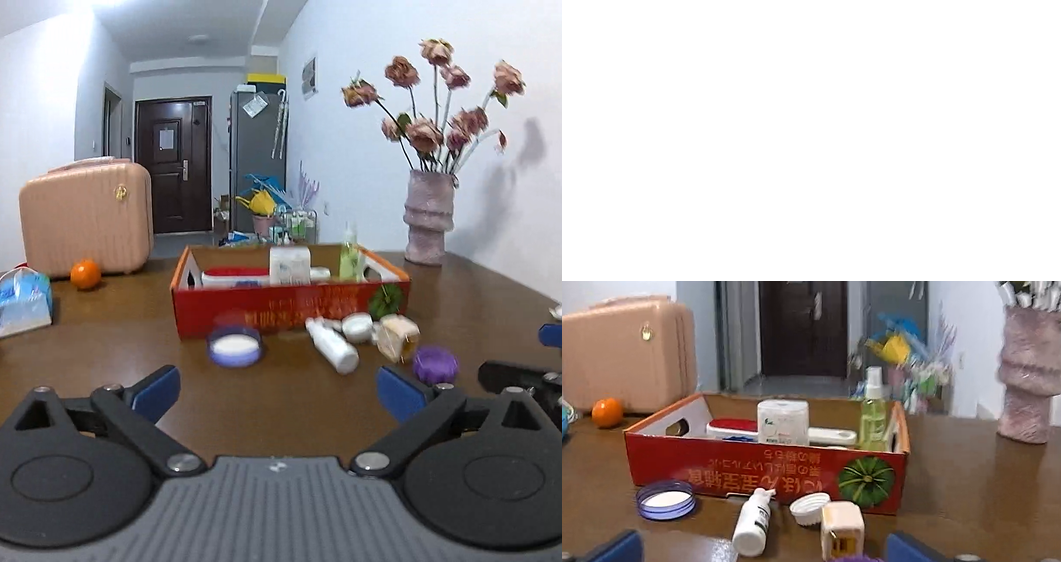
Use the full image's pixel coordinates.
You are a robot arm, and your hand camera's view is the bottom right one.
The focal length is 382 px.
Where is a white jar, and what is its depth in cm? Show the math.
Location: (783, 421)
Edge pixels: (757, 422), (808, 422)
Size in pixels = 808 - 757 = 51 px
Physical size ~ 6.6 cm
Distance from the camera = focal length * physical size / size in pixels = 382 * 6.6 / 51 = 49.4 cm
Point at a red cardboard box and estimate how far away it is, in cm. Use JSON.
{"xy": [765, 472], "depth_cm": 39.6}
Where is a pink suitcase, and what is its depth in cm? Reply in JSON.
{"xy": [624, 353], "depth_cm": 71.2}
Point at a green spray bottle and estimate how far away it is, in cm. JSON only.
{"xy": [872, 406], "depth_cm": 48.0}
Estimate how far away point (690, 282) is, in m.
2.98
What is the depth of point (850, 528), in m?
0.29
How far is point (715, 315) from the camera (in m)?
3.61
